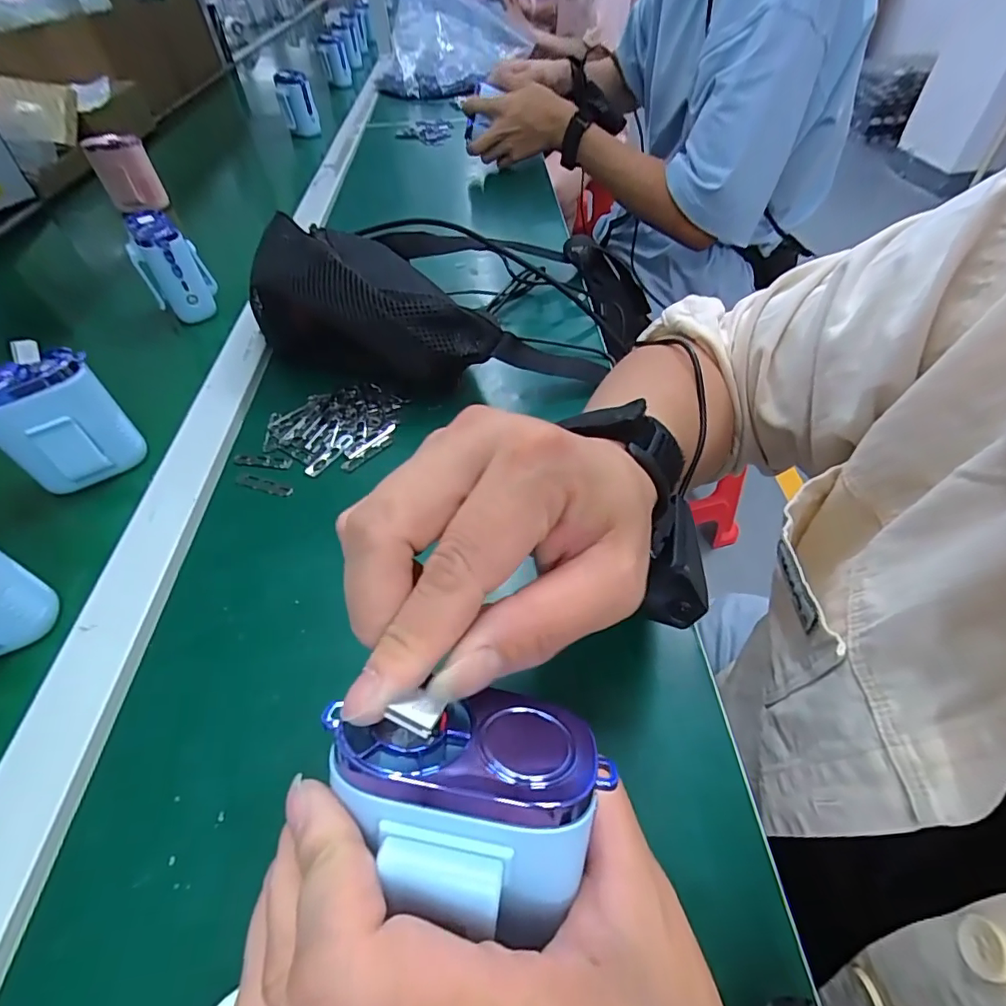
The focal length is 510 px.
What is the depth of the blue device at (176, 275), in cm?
49.3
